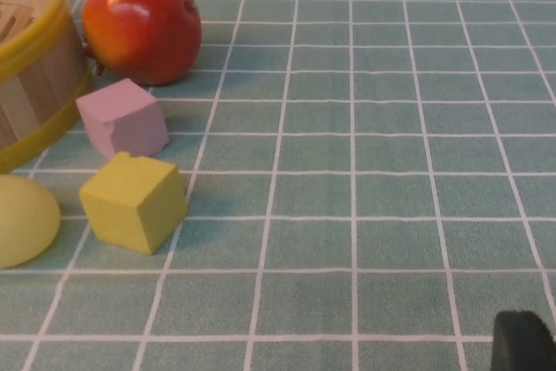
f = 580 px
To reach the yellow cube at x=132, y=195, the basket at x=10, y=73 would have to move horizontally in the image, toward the right.
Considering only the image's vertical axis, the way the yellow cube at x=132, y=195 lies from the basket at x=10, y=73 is down.
